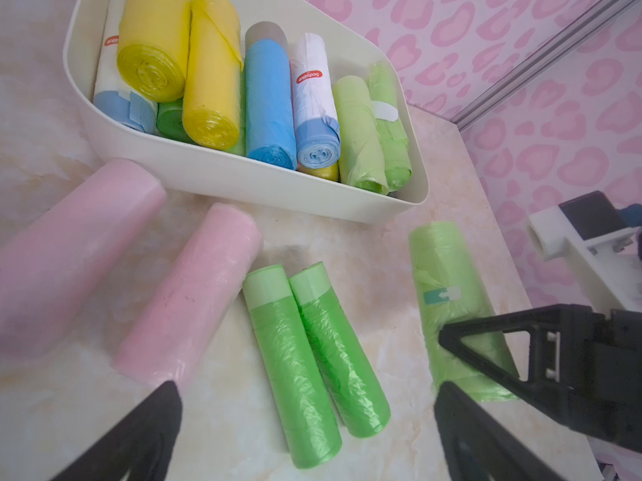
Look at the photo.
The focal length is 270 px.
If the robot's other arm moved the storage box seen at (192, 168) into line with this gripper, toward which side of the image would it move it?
Right
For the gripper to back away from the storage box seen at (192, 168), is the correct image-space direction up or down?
Down
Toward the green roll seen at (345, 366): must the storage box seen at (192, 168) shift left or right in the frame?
Right
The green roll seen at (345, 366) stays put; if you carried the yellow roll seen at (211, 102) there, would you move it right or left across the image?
Right
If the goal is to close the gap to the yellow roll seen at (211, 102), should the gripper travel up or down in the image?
Up
